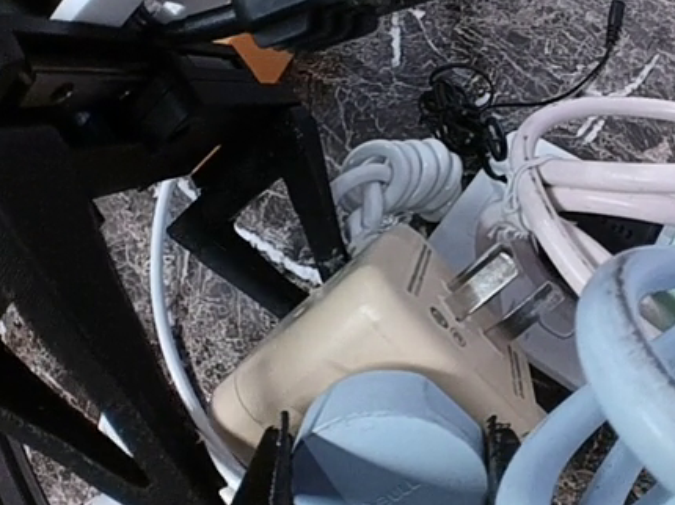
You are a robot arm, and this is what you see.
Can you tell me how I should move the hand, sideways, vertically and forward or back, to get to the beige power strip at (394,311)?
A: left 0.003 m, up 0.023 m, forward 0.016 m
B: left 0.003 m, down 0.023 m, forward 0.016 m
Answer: A
